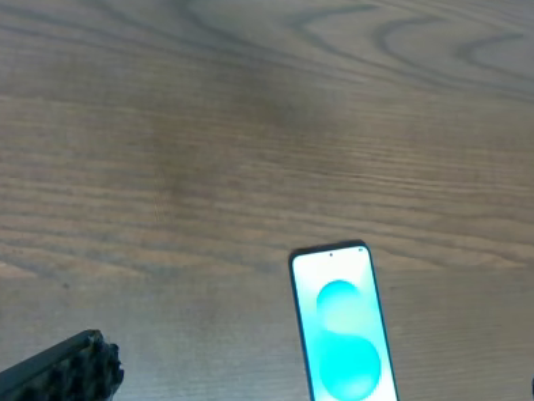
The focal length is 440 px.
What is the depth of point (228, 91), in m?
0.403
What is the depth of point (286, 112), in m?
0.417
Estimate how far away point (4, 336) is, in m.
0.306
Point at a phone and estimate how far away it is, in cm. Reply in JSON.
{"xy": [344, 336], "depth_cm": 37.7}
